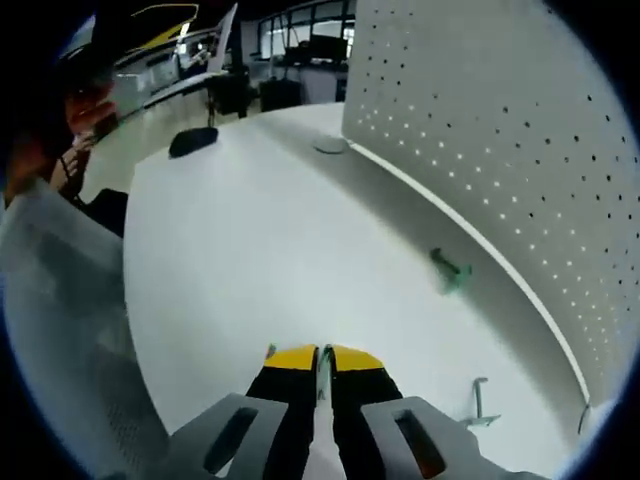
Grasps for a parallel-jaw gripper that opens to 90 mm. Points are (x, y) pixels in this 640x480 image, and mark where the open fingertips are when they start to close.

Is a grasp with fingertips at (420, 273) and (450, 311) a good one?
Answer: No

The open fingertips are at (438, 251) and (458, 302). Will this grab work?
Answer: Yes

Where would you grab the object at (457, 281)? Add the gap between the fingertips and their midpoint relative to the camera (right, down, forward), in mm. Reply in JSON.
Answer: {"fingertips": [[438, 258], [467, 291]], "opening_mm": 44, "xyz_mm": [123, 26, 174]}

